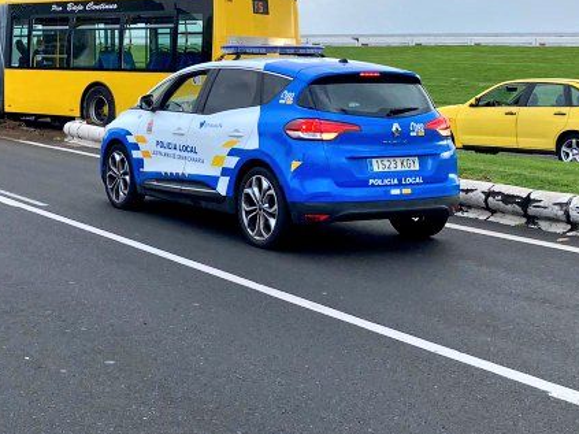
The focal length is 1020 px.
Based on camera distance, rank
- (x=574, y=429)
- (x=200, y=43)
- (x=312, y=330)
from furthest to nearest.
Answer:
1. (x=200, y=43)
2. (x=312, y=330)
3. (x=574, y=429)

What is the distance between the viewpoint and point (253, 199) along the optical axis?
9.32 m

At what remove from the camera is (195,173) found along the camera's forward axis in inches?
397

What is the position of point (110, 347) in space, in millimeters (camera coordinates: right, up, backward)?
(-1038, -752, -5876)

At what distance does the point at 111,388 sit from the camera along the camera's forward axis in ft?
17.0

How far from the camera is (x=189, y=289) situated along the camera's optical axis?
24.3 feet

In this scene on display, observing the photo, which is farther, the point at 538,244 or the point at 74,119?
the point at 74,119

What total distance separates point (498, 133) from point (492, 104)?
1.84 feet

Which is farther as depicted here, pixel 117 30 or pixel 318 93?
pixel 117 30

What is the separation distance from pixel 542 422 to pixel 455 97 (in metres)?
26.7

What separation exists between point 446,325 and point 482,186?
512 centimetres

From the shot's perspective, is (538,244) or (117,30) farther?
(117,30)

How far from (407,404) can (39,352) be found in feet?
6.73

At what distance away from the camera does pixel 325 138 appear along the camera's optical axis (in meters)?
8.81

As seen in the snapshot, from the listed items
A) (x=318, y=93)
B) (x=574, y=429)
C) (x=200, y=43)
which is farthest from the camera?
(x=200, y=43)

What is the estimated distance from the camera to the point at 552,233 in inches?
413

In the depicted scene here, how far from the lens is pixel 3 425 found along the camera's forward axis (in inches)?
181

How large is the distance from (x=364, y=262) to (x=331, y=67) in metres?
1.82

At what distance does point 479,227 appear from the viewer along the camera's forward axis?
35.2ft

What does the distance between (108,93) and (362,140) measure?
13.4 meters

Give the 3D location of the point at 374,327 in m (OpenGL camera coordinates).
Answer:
(0.51, -0.68, -6.58)

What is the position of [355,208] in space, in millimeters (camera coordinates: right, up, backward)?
(542, 79, -8841)

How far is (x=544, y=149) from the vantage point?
58.7ft
